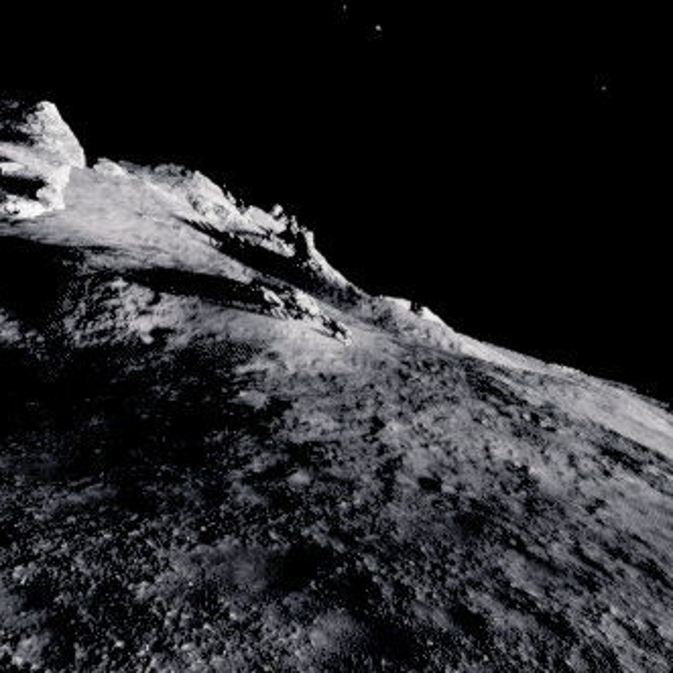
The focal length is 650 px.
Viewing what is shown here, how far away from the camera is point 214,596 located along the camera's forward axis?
19.4ft

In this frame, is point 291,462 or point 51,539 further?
point 291,462

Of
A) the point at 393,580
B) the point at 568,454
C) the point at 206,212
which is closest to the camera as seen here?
the point at 393,580

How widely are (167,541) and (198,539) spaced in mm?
378

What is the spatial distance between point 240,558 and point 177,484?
2.67 metres

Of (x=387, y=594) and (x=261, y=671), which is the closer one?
(x=261, y=671)

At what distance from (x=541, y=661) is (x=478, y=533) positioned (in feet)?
13.4

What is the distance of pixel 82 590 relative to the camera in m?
5.52

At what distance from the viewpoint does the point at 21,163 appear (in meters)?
58.0

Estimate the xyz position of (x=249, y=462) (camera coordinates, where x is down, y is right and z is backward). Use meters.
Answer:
(2.29, -1.54, -11.44)

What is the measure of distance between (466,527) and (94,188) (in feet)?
207

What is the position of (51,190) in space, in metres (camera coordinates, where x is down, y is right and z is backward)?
(-10.88, -21.69, -51.56)

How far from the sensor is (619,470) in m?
20.0

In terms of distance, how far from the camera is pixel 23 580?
5.42m

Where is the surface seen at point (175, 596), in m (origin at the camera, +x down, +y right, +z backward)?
(2.39, -1.46, -5.76)

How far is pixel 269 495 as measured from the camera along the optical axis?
970 centimetres

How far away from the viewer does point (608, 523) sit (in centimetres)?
1275

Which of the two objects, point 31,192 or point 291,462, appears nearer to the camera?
point 291,462

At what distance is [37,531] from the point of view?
263 inches

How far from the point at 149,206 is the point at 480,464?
6094 cm

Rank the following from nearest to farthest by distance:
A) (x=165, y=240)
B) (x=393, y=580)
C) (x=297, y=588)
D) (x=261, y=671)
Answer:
1. (x=261, y=671)
2. (x=297, y=588)
3. (x=393, y=580)
4. (x=165, y=240)

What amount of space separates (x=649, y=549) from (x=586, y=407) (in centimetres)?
2627

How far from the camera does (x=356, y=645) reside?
18.0ft
